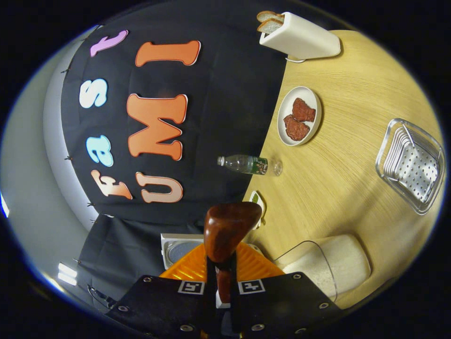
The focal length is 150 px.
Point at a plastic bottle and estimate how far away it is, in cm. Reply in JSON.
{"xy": [249, 165], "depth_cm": 46.1}
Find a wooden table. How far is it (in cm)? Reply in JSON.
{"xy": [340, 188], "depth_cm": 23.3}
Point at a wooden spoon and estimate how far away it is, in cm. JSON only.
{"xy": [230, 226], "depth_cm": 8.0}
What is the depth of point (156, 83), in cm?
52.0
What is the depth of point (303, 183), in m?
0.37
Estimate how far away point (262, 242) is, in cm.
54.7
